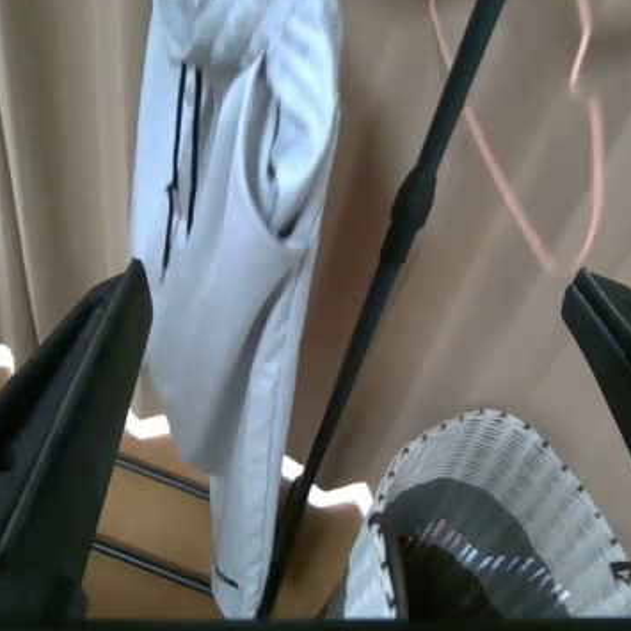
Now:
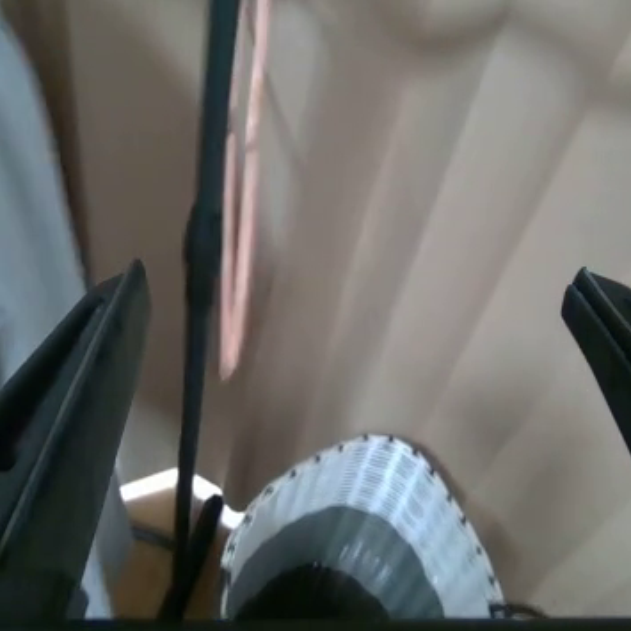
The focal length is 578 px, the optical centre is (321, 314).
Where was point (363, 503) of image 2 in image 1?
[469, 476]
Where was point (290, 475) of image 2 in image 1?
[422, 439]
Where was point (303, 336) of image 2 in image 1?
[434, 311]
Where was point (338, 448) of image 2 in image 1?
[459, 419]
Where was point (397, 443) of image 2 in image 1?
[509, 418]
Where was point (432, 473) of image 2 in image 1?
[546, 445]
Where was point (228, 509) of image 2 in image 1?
[317, 488]
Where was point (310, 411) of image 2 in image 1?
[424, 386]
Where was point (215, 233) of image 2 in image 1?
[429, 193]
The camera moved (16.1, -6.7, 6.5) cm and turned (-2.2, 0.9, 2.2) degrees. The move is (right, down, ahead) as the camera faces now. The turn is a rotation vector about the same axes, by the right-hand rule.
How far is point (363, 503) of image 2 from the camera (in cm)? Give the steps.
In image 1: (469, 476)
Lens distortion: small
Without the rotation = (469, 476) rotated by (2.2, -0.9, -2.2) degrees = (464, 446)
Disparity in x = 464 − 363 = 101 px
Pixels from centre = 464 − 321 = 143 px
Depth = (focal length × move right − pixels from centre × move ahead) / disparity = (578 × 16.1 − 143 × 6.5) / 101 = (9305.8 − 929.5) / 101 = 8376.3 / 101 = 82.9 cm
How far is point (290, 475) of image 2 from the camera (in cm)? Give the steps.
In image 1: (422, 439)
Lens distortion: small
Without the rotation = (422, 439) rotated by (2.2, -0.9, -2.2) degrees = (416, 412)
Disparity in x = 416 − 290 = 126 px
Pixels from centre = 416 − 321 = 95 px
Depth = (focal length × move right − pixels from centre × move ahead) / disparity = (578 × 16.1 − 95 × 6.5) / 126 = (9305.8 − 617.5) / 126 = 8688.3 / 126 = 69.0 cm
